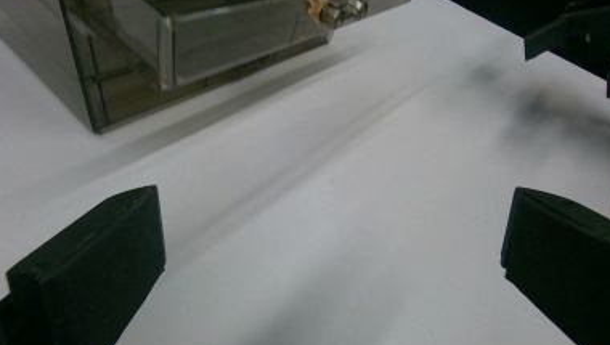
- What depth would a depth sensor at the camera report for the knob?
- 18.6 centimeters
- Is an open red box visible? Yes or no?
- No
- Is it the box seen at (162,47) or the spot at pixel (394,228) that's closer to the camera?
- The box seen at (162,47)
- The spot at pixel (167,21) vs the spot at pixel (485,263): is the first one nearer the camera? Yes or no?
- Yes
